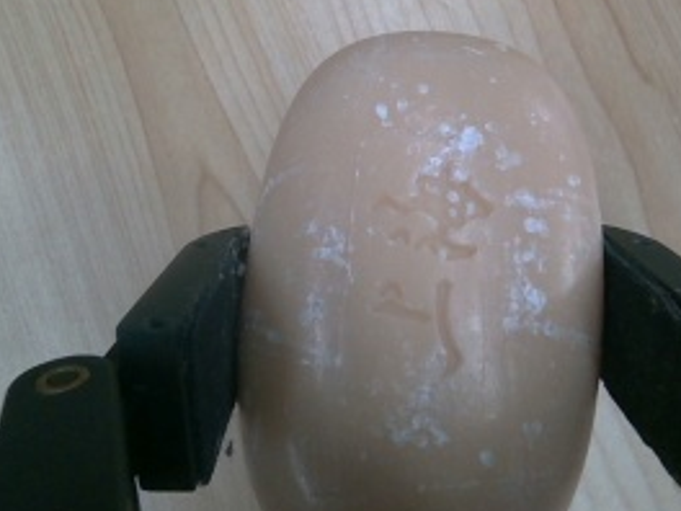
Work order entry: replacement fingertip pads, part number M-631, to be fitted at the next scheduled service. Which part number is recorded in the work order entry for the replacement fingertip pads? The recorded part number is M-631.
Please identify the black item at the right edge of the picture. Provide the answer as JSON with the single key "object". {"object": "gripper jaw"}
dist point [256, 11] to the soap bar @ [421, 287]? Report lengths in centimeters. Roughly is fine. Somewhere around 12 centimetres.
How far from the camera would you say the soap bar @ [421, 287] is? Report lengths in centimeters. Roughly is fine. Roughly 7 centimetres from the viewpoint.
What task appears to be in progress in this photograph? Grasping a bar of soap
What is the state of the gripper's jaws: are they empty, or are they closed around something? The gripper's jaws are closed around an object.
